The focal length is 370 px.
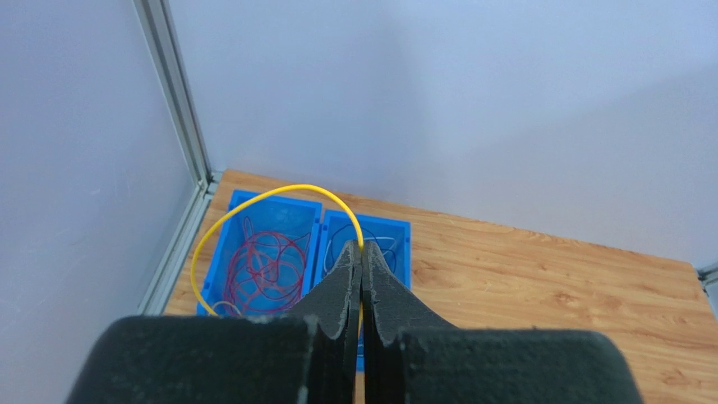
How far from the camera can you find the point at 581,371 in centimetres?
3.0

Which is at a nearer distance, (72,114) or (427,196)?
(72,114)

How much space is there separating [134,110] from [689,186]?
3.059 feet

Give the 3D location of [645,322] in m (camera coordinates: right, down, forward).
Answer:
(0.587, 0.245, 0.750)

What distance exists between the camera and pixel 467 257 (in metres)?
0.758

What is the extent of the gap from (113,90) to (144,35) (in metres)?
0.100

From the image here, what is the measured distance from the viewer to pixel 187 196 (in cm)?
75.2

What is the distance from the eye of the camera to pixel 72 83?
0.389 metres

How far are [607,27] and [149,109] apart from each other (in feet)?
2.101

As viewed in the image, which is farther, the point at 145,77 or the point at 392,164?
the point at 392,164

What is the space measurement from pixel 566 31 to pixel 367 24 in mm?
255

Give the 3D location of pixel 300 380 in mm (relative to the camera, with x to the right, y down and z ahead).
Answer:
(-6, 15, 31)

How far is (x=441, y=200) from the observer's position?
30.51 inches

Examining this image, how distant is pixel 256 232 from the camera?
693mm

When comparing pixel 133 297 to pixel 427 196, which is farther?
pixel 427 196

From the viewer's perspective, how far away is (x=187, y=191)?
0.747 meters

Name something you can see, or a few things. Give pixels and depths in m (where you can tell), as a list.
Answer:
- blue bins (396, 225): 0.637 m
- yellow cable (257, 198)

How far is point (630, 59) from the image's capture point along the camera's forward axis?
478 mm
